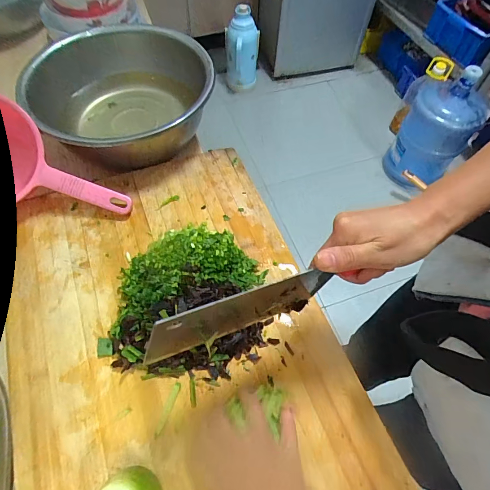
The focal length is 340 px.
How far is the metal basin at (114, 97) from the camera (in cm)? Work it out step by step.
Edge pixels: (14, 89), (213, 89)
True size: about 32.2 cm
Apparent size = 213 - 14 = 199 px
Depth = focal length * true size / apparent size = 340 * 32.2 / 199 = 55.0 cm
